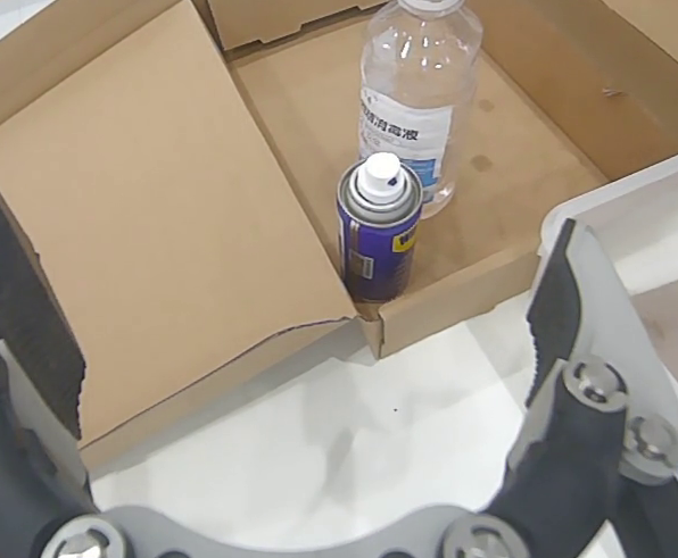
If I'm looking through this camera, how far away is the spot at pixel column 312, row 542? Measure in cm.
29.9 cm
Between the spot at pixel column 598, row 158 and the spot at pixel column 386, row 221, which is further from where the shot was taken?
The spot at pixel column 598, row 158
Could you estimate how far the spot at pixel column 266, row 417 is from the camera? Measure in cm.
32.6 cm
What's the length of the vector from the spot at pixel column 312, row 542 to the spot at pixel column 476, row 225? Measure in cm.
21.5 cm
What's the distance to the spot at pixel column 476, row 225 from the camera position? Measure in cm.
37.5 cm
